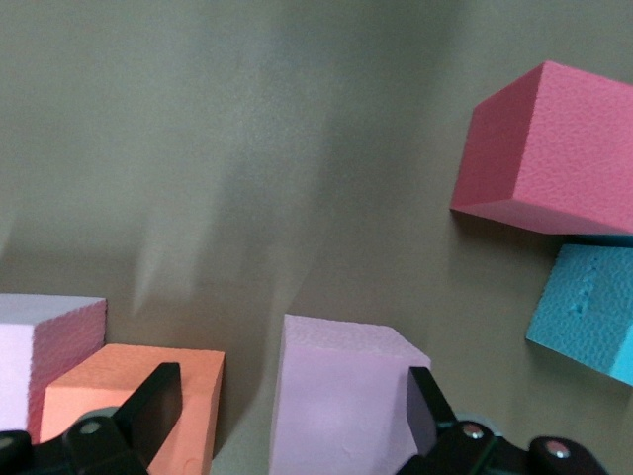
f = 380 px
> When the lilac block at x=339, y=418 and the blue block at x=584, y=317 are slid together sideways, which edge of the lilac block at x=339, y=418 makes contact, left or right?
Right
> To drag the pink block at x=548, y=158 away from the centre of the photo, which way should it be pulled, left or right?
Right
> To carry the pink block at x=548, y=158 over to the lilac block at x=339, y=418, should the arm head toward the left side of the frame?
Yes
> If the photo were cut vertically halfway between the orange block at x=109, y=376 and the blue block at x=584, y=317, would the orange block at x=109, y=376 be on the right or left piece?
Left
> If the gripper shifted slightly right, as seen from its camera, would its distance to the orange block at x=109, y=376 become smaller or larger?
Larger
